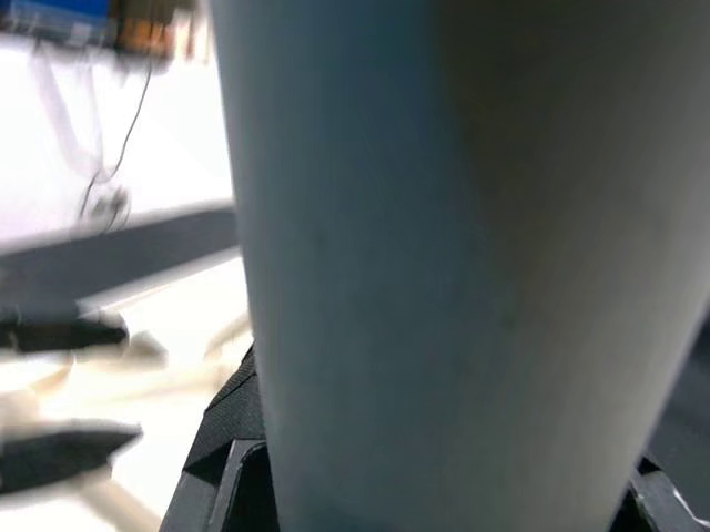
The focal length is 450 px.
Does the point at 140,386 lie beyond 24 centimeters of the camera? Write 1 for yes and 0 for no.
1
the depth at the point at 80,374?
30.7 centimeters.
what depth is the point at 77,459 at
17.2 centimeters.
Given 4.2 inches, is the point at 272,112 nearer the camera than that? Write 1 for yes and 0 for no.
1
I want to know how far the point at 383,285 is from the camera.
4.5 centimeters.
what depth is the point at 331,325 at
4.9 centimeters.
